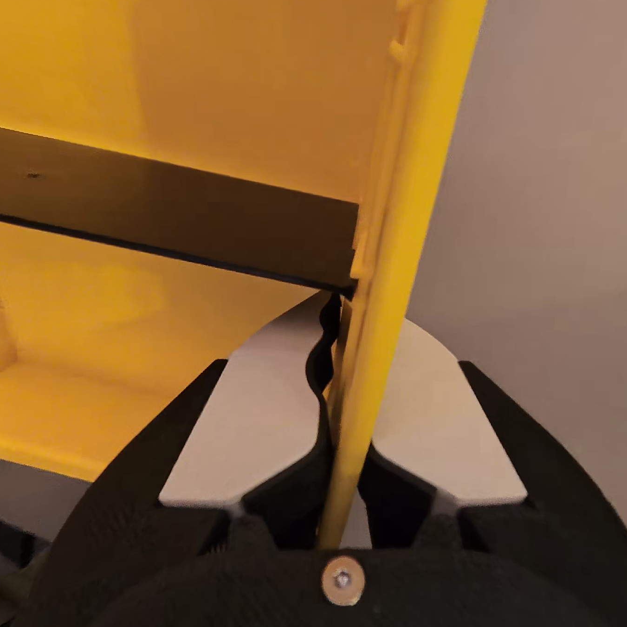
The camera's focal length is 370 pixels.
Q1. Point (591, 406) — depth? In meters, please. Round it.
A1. around 0.21 meters

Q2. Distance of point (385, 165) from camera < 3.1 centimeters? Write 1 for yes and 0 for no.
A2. 0

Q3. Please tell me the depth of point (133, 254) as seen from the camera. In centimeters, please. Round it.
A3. around 18 centimeters

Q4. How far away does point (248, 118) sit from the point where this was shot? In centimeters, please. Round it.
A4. around 14 centimeters

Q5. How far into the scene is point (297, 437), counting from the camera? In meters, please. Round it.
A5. around 0.08 meters

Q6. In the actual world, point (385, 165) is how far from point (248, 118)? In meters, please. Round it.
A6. around 0.09 meters

